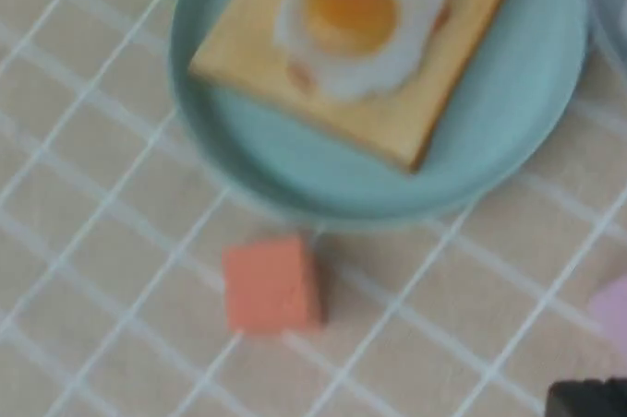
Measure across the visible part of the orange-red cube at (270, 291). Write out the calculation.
Real span ~ 3.9 cm
Edges: (263, 242), (277, 332)
Span in pixels = sqrt((277 - 263)**2 + (332 - 242)**2) = 91 px
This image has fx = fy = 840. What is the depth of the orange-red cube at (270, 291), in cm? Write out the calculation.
Distance = focal length * real span / span in pixels = 840 * 3.9 / 91 = 36.0 cm
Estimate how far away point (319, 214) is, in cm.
37.9
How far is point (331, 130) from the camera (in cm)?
36.8
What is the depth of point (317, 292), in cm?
37.3
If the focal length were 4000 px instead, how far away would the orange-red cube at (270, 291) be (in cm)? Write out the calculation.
Distance = focal length * real span / span in pixels = 4000 * 3.9 / 91 = 171.4 cm
